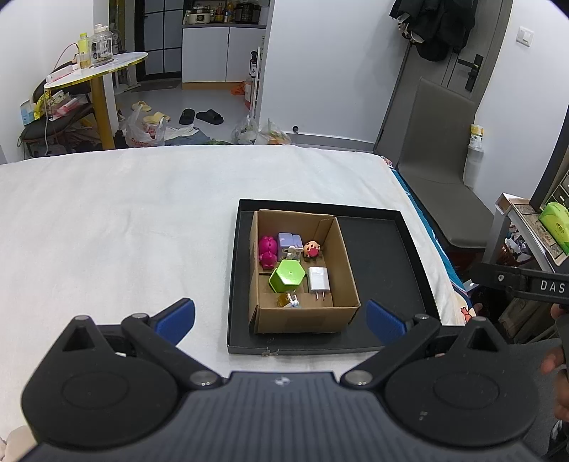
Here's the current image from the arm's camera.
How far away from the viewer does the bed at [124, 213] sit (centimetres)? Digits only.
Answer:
55.6
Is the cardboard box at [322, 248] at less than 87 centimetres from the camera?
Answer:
yes
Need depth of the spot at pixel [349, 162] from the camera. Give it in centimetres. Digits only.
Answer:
82.7
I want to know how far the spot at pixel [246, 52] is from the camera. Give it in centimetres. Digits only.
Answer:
213.5
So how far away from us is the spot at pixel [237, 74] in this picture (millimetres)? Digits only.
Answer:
2305
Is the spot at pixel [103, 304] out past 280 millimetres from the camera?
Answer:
yes
